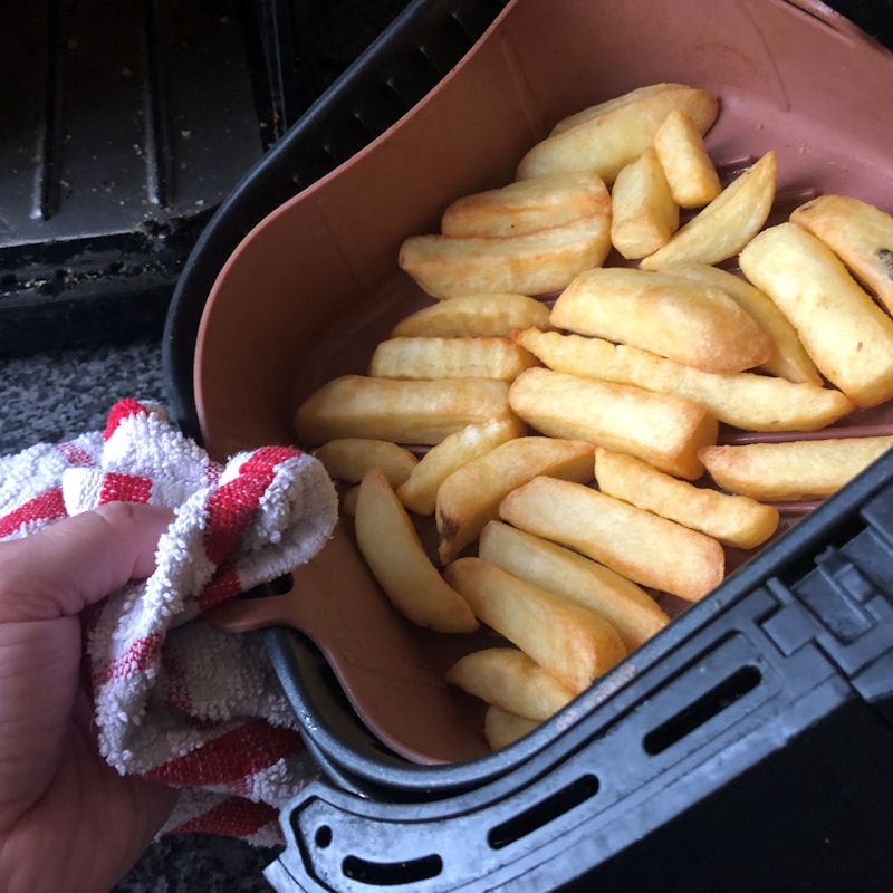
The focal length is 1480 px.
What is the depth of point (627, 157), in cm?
50.9
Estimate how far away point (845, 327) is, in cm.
43.4
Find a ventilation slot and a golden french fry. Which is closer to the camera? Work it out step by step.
Ventilation slot: at (702, 710), depth: about 31.6 cm
Golden french fry: at (693, 383), depth: about 44.4 cm
Depths: 31.6 < 44.4
Closer: ventilation slot
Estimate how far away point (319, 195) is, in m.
0.491
